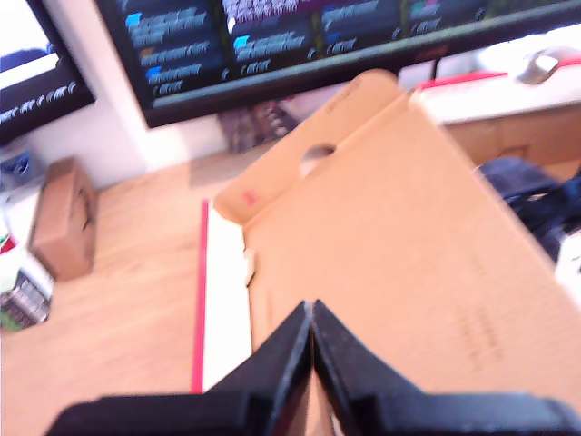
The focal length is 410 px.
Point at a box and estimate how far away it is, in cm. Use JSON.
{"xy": [64, 240], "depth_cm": 38.0}
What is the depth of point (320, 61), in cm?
38.5
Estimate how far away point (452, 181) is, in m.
0.261
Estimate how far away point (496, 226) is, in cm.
22.3
